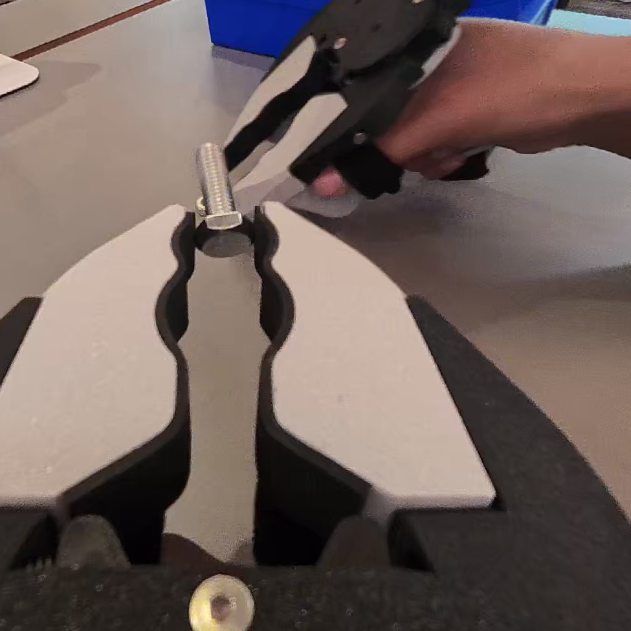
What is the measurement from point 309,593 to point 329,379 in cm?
3.2

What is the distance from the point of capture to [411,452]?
74 millimetres

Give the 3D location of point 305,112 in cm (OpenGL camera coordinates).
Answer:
(-0.7, 10.1, -24.7)

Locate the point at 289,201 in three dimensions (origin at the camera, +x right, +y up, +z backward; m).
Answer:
(-0.016, 0.062, -0.270)

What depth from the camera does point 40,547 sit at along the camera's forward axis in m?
0.06

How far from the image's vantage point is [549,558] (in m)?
0.07

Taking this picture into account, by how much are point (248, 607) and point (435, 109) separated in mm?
243

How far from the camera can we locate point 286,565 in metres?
0.18

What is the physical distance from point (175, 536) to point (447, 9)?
0.23 m

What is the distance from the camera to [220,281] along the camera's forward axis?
26.9 centimetres

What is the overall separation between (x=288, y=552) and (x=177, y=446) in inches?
5.16

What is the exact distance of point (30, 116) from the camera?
1.217 feet

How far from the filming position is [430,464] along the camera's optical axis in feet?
0.24

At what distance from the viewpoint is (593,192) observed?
350 mm

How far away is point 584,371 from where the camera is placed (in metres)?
0.25

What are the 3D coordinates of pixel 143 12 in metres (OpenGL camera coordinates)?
(-0.204, 0.361, -0.551)
